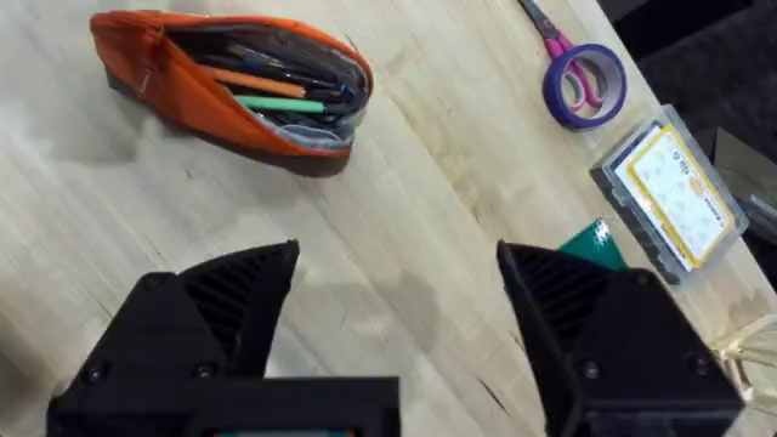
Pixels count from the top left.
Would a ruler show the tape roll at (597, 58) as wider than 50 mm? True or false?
true
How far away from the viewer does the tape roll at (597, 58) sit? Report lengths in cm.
53.5 cm
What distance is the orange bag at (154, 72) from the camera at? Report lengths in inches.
13.7 in
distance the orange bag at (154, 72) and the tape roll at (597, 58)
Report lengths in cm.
47.9 cm
